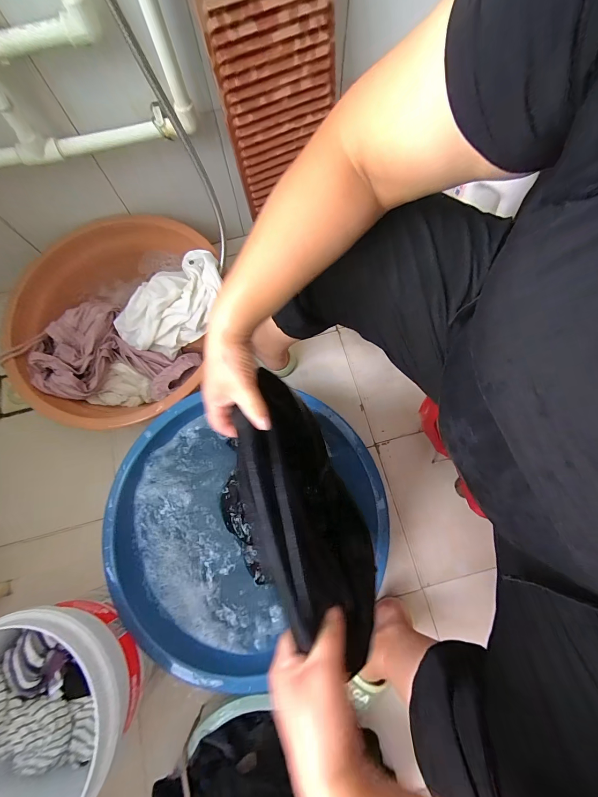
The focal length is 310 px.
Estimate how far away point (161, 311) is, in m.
0.620
